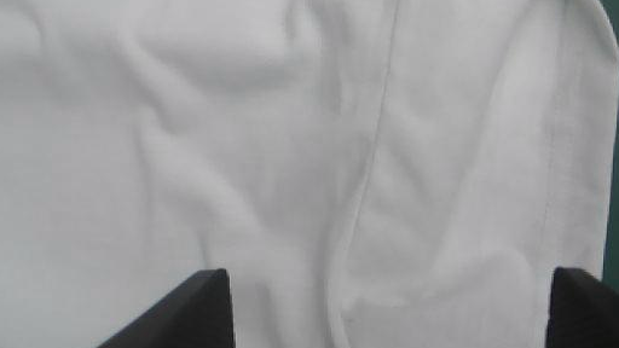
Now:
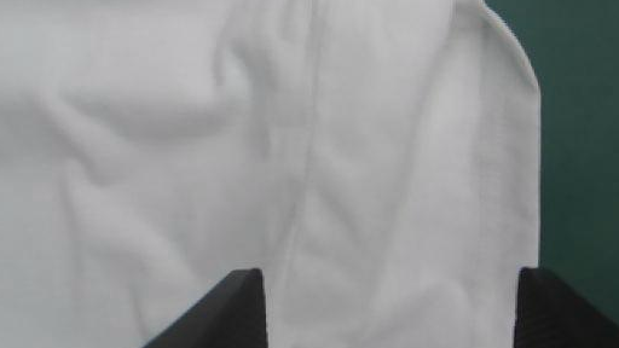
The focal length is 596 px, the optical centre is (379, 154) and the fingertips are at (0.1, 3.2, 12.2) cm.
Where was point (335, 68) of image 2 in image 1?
[414, 24]
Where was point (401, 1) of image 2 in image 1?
out of view
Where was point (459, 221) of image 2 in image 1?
[525, 190]
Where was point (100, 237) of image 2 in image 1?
[171, 183]
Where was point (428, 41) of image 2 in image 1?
[510, 2]
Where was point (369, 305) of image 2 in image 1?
[432, 265]
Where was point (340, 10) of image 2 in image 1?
out of view
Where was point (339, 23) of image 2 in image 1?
out of view
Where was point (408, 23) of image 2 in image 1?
out of view
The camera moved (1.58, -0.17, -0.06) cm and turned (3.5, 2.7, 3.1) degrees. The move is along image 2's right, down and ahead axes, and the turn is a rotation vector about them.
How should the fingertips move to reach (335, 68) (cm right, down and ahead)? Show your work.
In image 1: (414, 24)
Lens distortion: small
Corrected for the turn = (414, 24) rotated by (-3.5, -2.7, -3.1) degrees = (380, 61)
Disparity in x = 380 − 335 = 45 px
Pixels from centre = 380 − 379 = 1 px
Depth = (focal length × move right − pixels from centre × move ahead) ÷ disparity = (596 × 1.58 − 1 × (-0.06)) ÷ 45 = (941.68 − (-0.06)) ÷ 45 = 941.74 ÷ 45 = 20.9 cm
Right of the camera = (x − centre x) × depth ÷ focal length = (335 − 379) × 20.9 ÷ 596 = -1.5 cm
Down from the camera = (y − centre y) × depth ÷ focal length = (68 − 154) × 20.9 ÷ 596 = -3.0 cm
From the fingertips = (right, down, depth) − fingertips = (-1.5, -3.0, 20.9) − (0.1, 3.2, 12.2) = (-1.6, -6.2, 8.7) cm
Between the fingers? no
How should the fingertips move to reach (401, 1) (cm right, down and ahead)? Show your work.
In image 1: out of view, so can't triangulate
Estimated depth ≈ 21.5 cm
Right of the camera = (x − centre x) × depth ÷ focal length = (401 − 379) × 21.5 ÷ 596 = 0.8 cm
Down from the camera = (y − centre y) × depth ÷ focal length = (1 − 154) × 21.5 ÷ 596 = -5.5 cm
From the fingertips = (right, down, depth) − fingertips = (0.8, -5.5, 21.5) − (0.1, 3.2, 12.2) = (0.7, -8.7, 9.3) cm
Between the fingers? no
